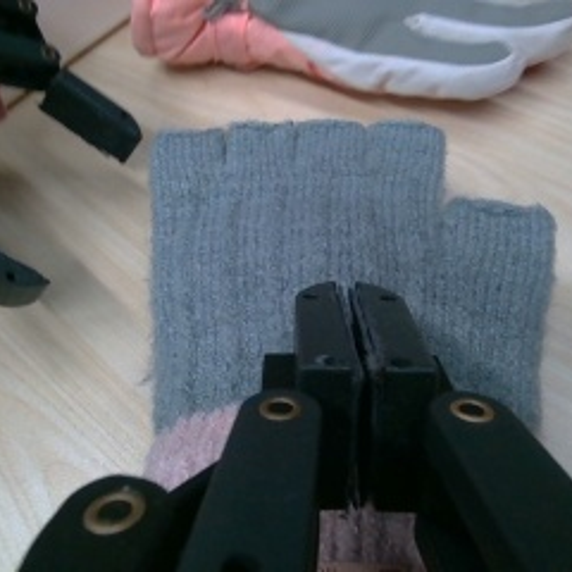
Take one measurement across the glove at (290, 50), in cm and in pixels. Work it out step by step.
Physical size ≈ 20.3 cm
Edges: (137, 50), (566, 50)
Size in the image = 566 - 137 = 429 px
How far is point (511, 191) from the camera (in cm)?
20.0
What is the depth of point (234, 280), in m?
0.14
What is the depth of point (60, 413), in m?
0.19
